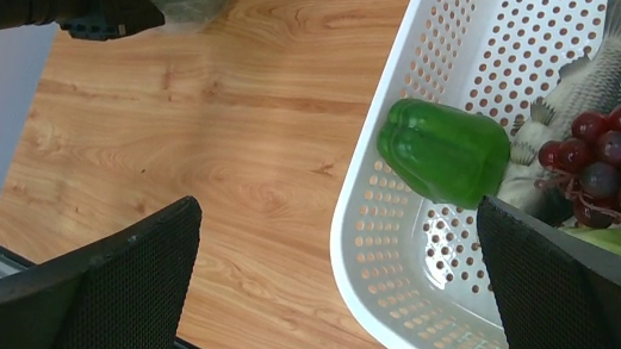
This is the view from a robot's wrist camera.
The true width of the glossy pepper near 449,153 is 8.9 cm.
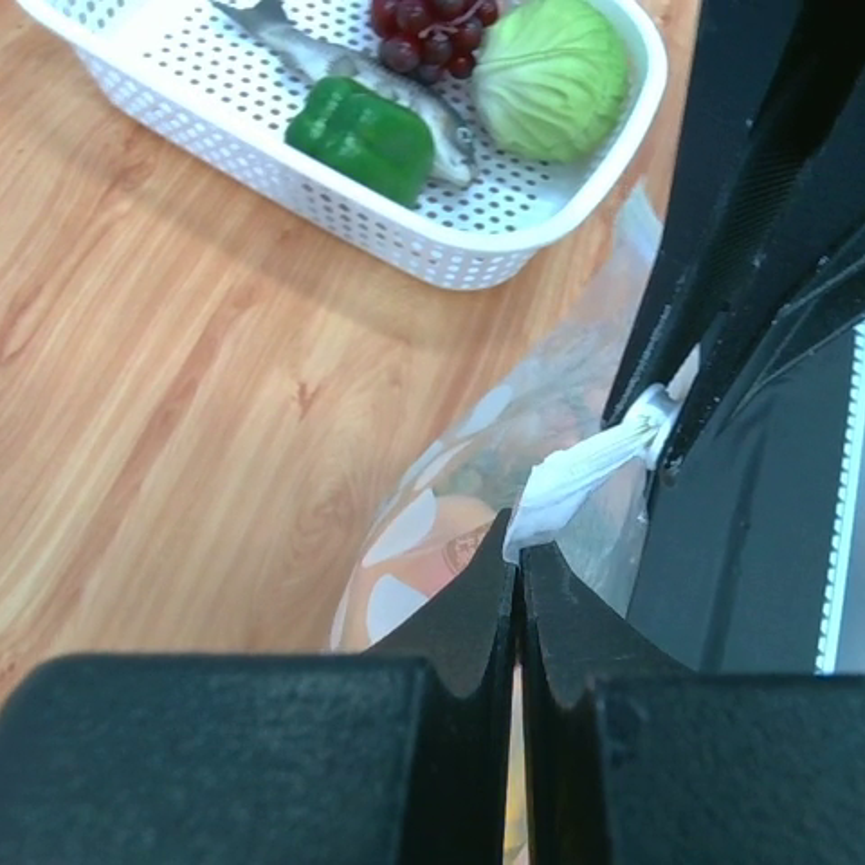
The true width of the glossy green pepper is 4.4 cm.
